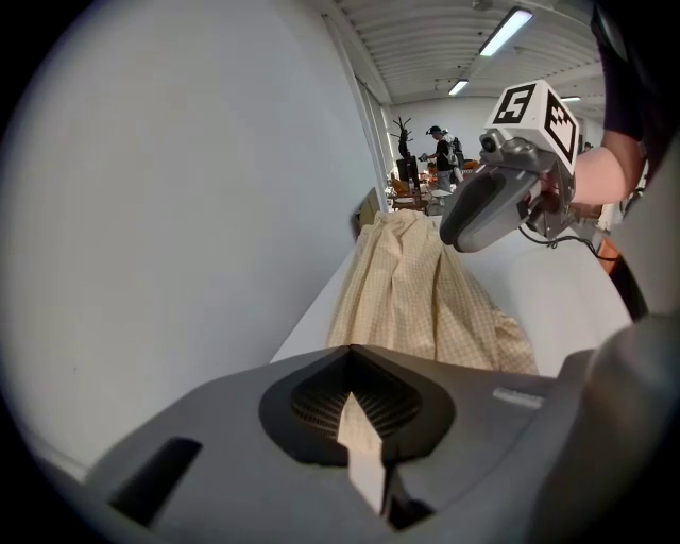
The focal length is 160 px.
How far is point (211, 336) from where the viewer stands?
0.224m

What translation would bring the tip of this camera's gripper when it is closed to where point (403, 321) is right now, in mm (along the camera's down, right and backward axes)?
(20, 77, -106)

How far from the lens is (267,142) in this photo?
1.043ft

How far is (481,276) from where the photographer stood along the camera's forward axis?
0.751 ft

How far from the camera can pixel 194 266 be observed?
0.677 ft

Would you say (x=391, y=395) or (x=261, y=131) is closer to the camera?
(x=391, y=395)

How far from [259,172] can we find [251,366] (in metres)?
0.430

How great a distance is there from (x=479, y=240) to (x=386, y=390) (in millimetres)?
145

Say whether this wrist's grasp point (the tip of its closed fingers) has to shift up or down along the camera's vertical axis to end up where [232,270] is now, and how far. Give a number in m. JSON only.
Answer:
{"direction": "up", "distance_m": 0.053}

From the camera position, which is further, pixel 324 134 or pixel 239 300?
pixel 324 134

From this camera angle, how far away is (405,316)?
22.2cm

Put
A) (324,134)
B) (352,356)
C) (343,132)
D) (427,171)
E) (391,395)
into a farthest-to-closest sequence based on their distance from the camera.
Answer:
1. (427,171)
2. (343,132)
3. (324,134)
4. (352,356)
5. (391,395)

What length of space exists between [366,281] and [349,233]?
0.498 meters

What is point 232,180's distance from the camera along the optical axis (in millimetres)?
256

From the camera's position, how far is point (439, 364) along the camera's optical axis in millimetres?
65

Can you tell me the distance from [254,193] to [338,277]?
0.265 m

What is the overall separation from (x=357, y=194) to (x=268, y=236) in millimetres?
686

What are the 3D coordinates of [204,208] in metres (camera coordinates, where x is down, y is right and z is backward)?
(-0.106, -0.239, -0.215)

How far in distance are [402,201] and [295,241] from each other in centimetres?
160.7

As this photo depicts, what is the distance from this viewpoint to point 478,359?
0.141 meters

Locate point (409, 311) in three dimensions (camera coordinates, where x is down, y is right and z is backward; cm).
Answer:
(6.1, 9.7, -22.4)

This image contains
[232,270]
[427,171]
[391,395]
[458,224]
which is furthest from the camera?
[427,171]

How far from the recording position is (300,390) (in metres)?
0.062

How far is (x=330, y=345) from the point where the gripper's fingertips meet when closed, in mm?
128

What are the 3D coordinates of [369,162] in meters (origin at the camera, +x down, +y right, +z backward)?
(-0.877, 0.205, -1.146)

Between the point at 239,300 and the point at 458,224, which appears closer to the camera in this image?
the point at 458,224

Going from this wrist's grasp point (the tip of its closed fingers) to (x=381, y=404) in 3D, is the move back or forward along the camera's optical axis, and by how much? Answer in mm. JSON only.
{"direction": "back", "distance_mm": 34}
